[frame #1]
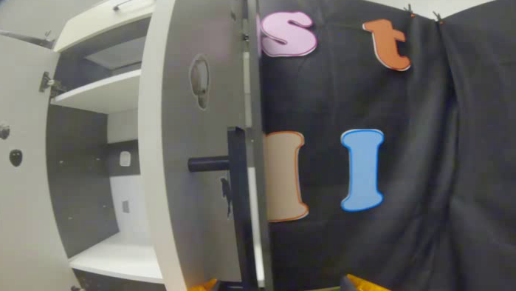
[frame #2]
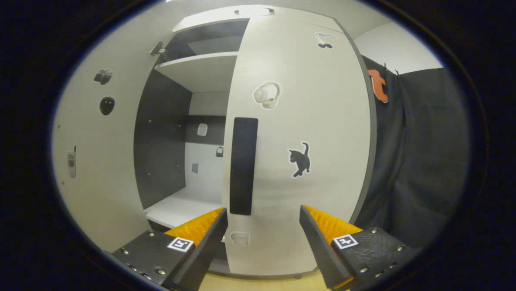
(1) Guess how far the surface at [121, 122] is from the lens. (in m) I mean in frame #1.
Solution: 0.676
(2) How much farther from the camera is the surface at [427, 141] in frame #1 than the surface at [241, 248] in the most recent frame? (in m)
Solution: 0.476
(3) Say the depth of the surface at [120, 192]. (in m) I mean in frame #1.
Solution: 0.664
